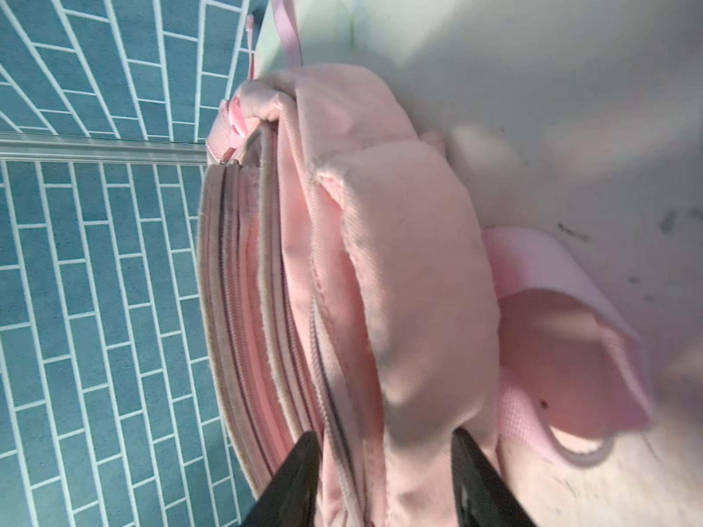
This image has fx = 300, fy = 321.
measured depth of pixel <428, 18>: 0.131 m
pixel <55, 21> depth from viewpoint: 0.357 m
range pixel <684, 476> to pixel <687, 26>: 0.106 m
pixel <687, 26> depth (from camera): 0.063 m
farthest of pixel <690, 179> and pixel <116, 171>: pixel <116, 171>
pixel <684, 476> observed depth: 0.069 m
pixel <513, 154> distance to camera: 0.103 m
